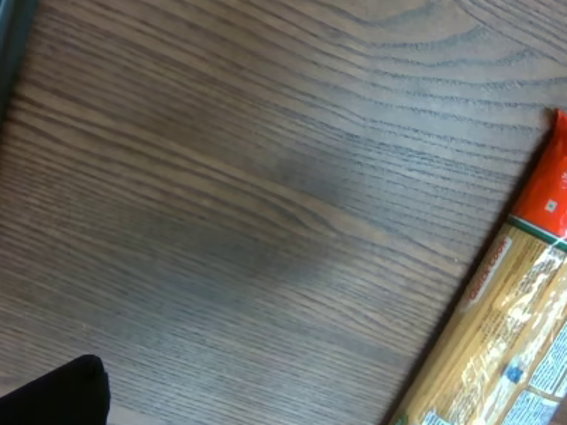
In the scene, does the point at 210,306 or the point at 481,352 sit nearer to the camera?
the point at 481,352

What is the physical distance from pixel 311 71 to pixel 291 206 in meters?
0.07

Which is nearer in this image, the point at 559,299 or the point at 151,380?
the point at 559,299

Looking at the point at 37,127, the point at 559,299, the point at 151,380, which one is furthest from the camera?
the point at 151,380

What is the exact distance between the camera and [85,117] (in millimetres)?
257

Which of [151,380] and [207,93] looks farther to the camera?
[151,380]

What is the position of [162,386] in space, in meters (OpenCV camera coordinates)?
(-0.072, 0.105, 0.285)

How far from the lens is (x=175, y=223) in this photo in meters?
0.27

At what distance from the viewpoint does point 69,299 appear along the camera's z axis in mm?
276

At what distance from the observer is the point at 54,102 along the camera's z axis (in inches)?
10.10

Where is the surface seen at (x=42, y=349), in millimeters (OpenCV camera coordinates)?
(-138, 80, 282)

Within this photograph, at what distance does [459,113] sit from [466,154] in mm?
24

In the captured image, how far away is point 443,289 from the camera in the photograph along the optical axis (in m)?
0.27

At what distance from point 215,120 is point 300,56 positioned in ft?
0.19

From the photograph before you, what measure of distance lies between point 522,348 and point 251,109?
0.659ft

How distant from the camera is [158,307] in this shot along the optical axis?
0.906ft

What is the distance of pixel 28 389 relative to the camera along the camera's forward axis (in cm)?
8.1

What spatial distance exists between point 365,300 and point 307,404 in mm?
77

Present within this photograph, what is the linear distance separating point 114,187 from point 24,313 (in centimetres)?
9.1

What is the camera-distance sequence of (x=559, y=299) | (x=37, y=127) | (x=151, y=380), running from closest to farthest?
(x=559, y=299)
(x=37, y=127)
(x=151, y=380)

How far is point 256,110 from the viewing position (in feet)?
0.83

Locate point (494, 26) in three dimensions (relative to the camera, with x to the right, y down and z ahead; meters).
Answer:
(0.118, -0.105, 0.243)

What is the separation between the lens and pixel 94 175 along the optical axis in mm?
263
